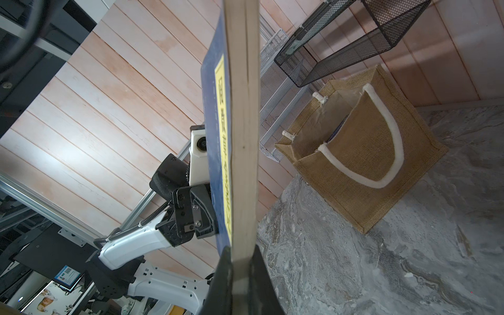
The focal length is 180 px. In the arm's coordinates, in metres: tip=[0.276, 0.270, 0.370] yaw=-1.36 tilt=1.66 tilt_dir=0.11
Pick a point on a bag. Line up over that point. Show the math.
Bag: pixel (368, 152)
Where the gripper would land: below the image
Error right in the image ≈ 0.153 m
Error up in the image ≈ 0.287 m
Image right, in the arm's axes = (cos(yaw), sin(yaw)) = (cos(-1.36), sin(-1.36)) = (0.209, -0.978)
Image up, in the arm's axes = (-sin(yaw), cos(yaw)) = (0.978, 0.209)
Move = error right · image right + error up · image up = 0.153 · (0.209, -0.978) + 0.287 · (0.978, 0.209) = (0.313, -0.090) m
Target = tip + move = (0.276, 0.270) + (0.313, -0.090) = (0.589, 0.180) m
Distance to move = √(0.313² + (-0.090)²) = 0.326 m
Lined up already (within 0.02 m)? 0.326 ≥ 0.02, so no
